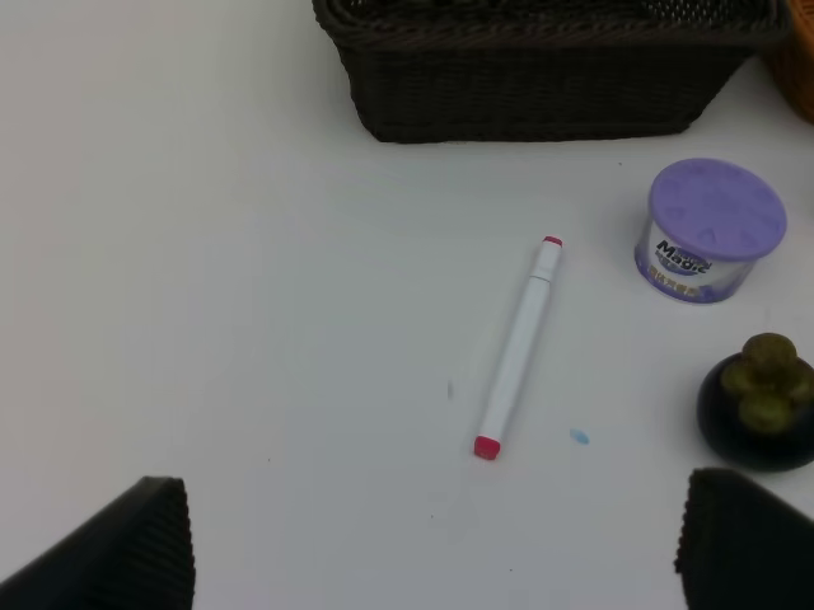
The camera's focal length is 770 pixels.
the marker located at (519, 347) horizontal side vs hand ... Right.
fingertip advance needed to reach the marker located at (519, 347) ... 39 cm.
